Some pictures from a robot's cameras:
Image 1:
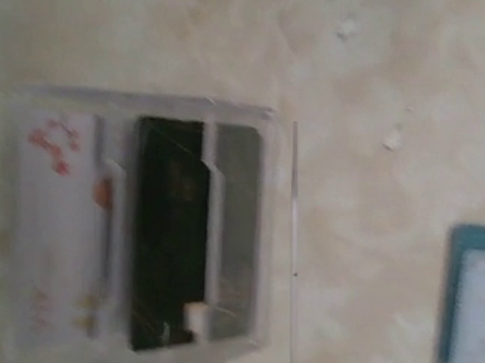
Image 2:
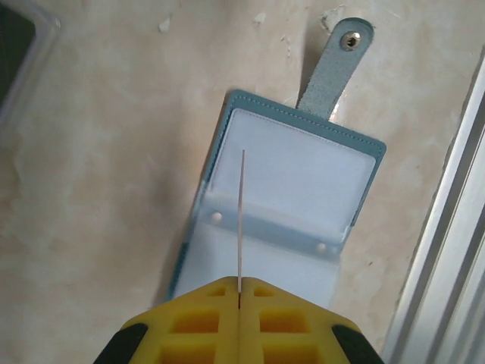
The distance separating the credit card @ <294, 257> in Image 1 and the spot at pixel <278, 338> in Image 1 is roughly 1.4 inches.
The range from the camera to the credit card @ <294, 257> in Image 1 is 10.1 inches.
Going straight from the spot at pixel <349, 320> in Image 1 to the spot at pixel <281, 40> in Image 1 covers 4.9 inches.
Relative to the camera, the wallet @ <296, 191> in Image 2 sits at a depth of 7.2 inches.
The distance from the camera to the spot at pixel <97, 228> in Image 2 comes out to 7.3 inches.
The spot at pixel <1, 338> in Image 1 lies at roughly 11.2 inches from the camera.
